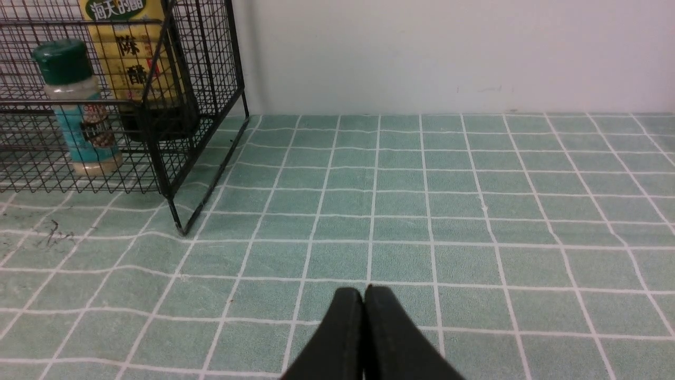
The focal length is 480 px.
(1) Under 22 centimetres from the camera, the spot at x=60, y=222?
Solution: No.
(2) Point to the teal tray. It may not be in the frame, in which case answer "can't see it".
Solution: can't see it
